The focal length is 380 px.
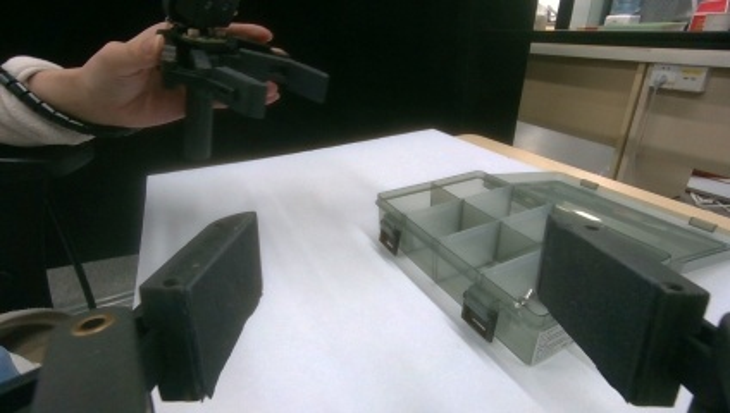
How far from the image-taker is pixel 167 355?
0.220ft

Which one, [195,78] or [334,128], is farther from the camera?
[334,128]

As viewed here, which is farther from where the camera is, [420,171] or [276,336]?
[420,171]

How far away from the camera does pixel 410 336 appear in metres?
0.25

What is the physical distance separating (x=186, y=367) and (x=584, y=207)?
0.43 meters

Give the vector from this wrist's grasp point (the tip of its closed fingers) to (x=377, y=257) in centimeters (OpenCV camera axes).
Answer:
(0.3, 4.0, 22.7)

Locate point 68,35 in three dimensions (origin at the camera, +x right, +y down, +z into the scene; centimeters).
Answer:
(-47.9, -27.6, 60.0)

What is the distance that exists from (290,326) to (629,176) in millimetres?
1169

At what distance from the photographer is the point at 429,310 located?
274 mm

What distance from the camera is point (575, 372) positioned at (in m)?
0.22

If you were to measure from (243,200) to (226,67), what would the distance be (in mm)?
219

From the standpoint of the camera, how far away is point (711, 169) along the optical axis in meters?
0.91

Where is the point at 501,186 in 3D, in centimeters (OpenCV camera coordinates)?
(13.4, -1.9, 36.5)

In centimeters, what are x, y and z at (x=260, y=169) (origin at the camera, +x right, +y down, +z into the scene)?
(-14.9, -5.3, 54.1)

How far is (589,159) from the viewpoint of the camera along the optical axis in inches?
44.72

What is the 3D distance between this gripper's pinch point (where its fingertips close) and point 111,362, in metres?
0.08

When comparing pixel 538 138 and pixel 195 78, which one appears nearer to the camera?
pixel 195 78

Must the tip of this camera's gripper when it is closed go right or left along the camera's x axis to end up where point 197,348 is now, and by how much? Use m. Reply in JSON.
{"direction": "left", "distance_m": 0.039}

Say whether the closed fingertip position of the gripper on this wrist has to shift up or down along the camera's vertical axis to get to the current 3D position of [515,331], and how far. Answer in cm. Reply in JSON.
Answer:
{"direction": "down", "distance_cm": 6.9}

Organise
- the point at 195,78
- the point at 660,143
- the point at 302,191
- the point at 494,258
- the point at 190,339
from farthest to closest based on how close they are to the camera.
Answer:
1. the point at 660,143
2. the point at 302,191
3. the point at 494,258
4. the point at 195,78
5. the point at 190,339

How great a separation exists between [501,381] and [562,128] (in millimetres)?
1230

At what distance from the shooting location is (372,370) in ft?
0.75

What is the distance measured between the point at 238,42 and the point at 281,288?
0.22 meters

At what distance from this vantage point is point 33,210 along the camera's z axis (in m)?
0.43

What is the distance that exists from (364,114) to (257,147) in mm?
251

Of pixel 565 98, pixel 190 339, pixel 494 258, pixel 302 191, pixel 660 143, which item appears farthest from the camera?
pixel 565 98

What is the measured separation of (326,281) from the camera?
0.31m
